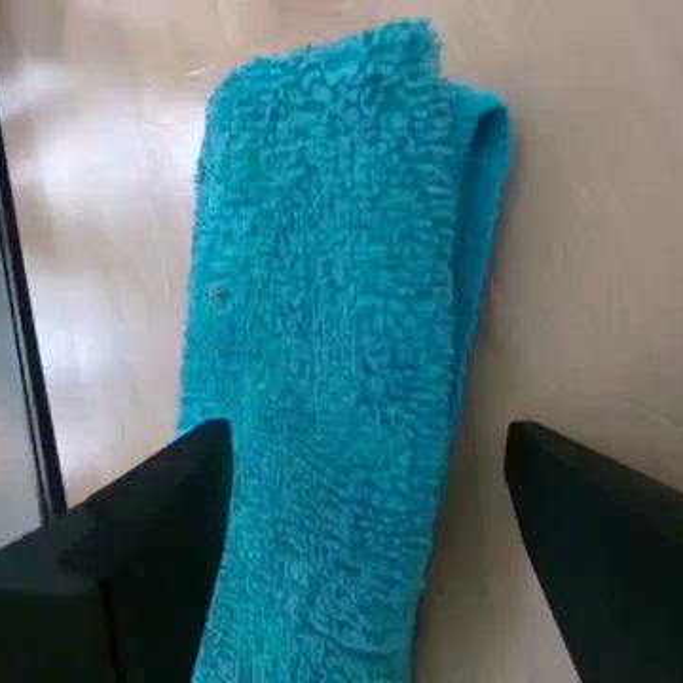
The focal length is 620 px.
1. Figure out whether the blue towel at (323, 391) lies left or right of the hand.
Should be left.
